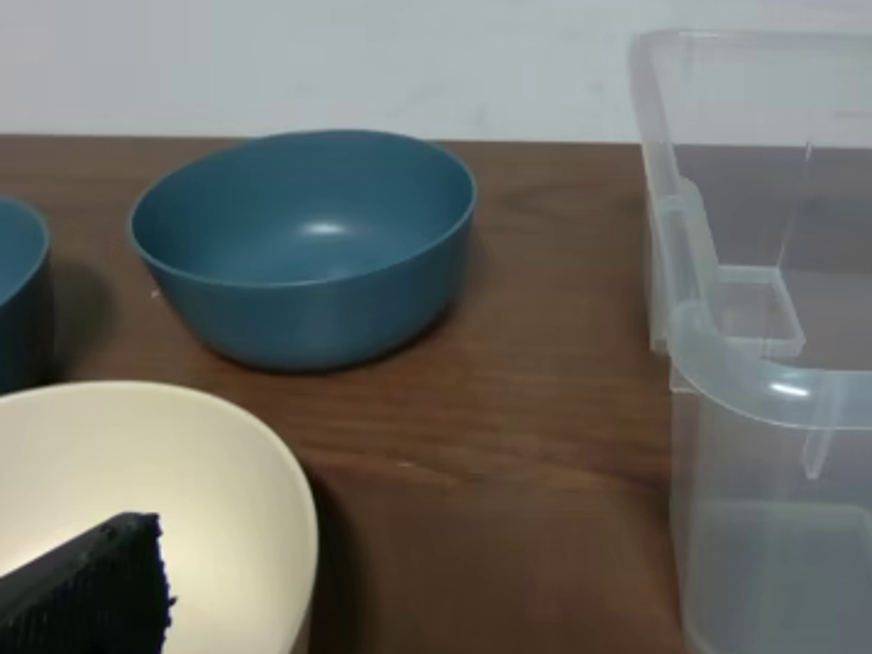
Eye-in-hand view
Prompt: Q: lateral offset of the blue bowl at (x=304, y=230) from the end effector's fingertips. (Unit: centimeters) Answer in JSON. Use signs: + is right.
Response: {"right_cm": -13.3}

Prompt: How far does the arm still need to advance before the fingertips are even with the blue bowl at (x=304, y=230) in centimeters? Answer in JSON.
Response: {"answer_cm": 36.0}

